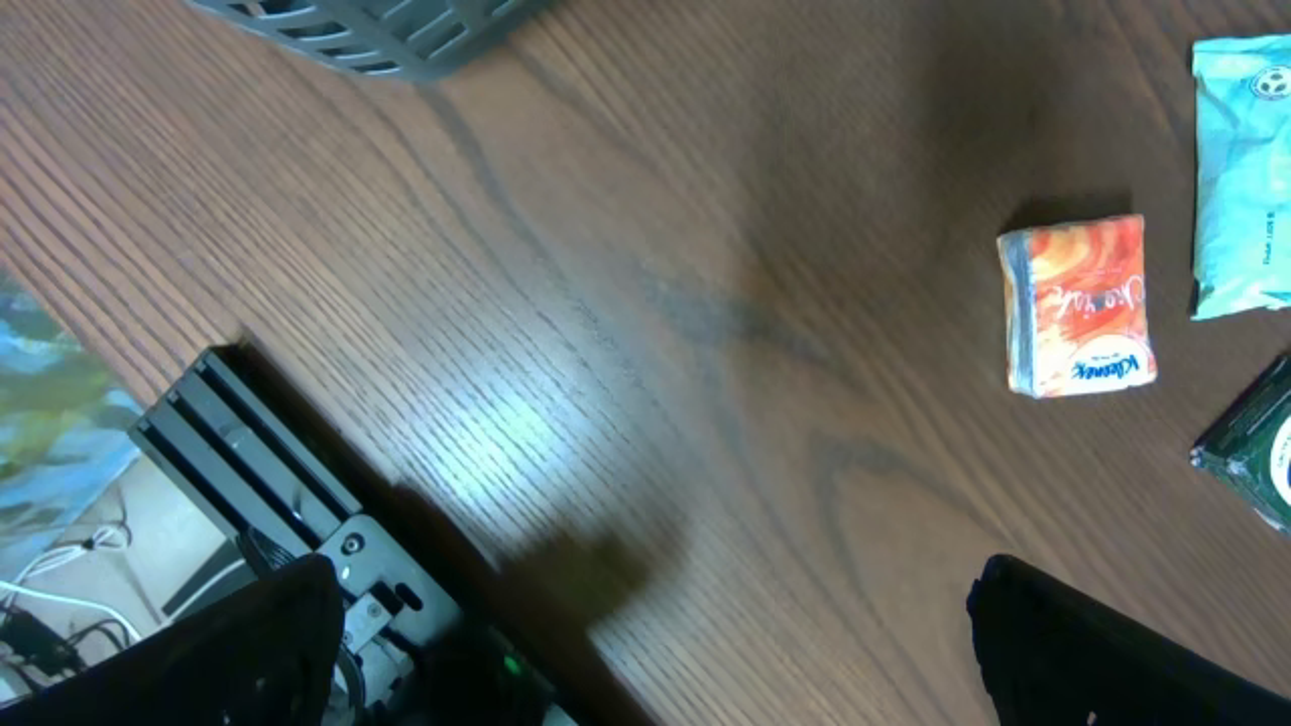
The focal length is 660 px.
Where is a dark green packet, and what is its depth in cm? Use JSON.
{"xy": [1243, 444], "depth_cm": 28.7}
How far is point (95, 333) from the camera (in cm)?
32.7
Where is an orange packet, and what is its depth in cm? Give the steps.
Pixel: (1074, 263)
Edges: (1069, 225), (1083, 392)
Apparent size = √((1083 − 1069)² + (392 − 225)²) = 168 px
True size ≈ 7.1 cm
Distance = focal length × true size ÷ apparent size = 660 × 7.1 ÷ 168 = 27.9 cm
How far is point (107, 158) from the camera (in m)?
0.320
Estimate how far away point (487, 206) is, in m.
0.312
